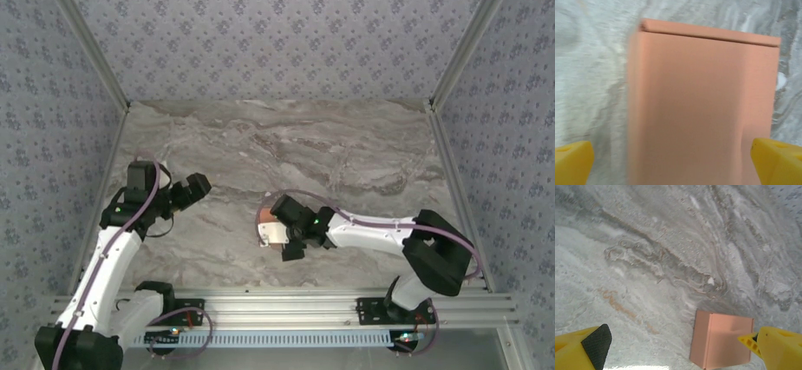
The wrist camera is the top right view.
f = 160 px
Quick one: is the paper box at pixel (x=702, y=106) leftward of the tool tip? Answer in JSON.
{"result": false}
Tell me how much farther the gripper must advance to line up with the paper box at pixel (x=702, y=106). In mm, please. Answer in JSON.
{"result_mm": 13}
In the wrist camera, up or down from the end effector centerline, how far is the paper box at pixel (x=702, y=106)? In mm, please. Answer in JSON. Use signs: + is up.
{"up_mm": 19}
